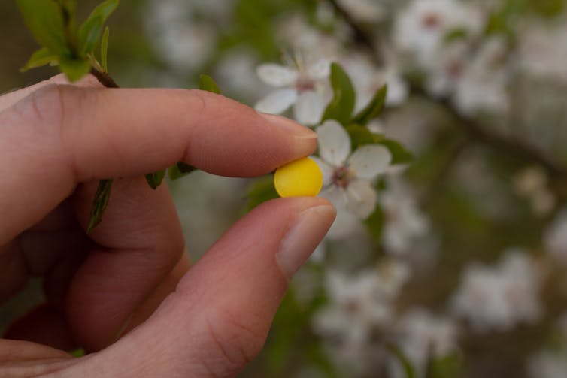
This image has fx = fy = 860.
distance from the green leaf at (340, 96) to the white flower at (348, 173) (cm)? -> 1.6
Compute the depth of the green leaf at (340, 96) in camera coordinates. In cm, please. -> 17.5
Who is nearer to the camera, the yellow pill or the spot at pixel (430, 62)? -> yellow pill
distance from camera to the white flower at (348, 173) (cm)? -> 17.9
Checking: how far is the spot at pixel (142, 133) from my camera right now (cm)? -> 16.0
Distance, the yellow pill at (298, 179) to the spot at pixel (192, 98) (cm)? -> 2.5
